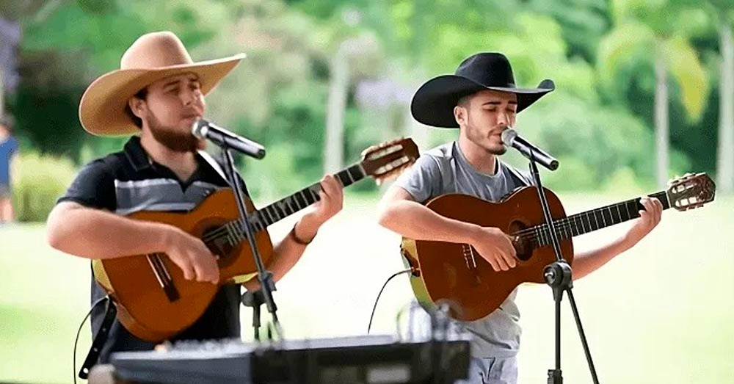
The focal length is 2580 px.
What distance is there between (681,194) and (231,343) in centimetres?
268

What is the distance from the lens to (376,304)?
7783 millimetres

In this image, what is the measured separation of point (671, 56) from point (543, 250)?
1.88 metres

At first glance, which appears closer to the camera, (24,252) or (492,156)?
(492,156)

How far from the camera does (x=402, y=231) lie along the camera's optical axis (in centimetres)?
676

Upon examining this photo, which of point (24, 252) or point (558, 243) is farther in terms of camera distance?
point (24, 252)

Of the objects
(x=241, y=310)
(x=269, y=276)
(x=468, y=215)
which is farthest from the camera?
(x=241, y=310)

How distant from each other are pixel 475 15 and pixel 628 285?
1095 millimetres

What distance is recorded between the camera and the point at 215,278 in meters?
6.29

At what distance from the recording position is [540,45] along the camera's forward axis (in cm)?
873

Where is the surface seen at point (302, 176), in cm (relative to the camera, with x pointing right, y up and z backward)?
(-22, 5, -895)

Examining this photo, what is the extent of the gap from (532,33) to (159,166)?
2.62m

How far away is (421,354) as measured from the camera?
426cm

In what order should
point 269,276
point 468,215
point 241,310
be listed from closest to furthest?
1. point 269,276
2. point 468,215
3. point 241,310

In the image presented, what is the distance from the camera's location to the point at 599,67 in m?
8.83

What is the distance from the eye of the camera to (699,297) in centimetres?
841

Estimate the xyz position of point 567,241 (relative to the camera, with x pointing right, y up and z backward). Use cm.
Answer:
(55, -14, -701)

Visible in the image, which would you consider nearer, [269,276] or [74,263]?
[269,276]

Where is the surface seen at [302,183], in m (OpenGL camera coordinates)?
(-0.23, 0.03, -8.94)

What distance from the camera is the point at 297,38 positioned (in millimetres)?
9090

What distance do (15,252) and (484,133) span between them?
2.71 meters

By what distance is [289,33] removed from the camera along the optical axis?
910cm

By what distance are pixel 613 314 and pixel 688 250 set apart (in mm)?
339
